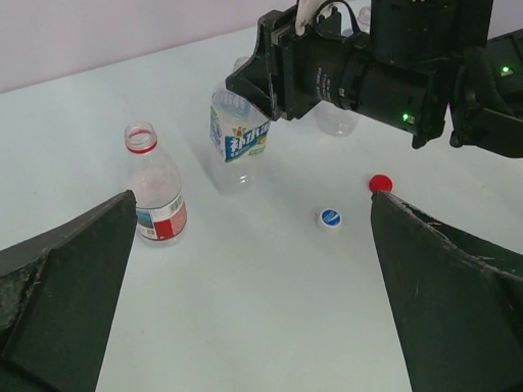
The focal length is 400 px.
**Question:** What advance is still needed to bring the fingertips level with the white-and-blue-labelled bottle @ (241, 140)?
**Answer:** ~8.5 in.

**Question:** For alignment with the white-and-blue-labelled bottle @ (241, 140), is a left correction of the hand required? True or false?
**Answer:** True.

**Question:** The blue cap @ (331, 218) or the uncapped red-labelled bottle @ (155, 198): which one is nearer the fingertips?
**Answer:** The uncapped red-labelled bottle.

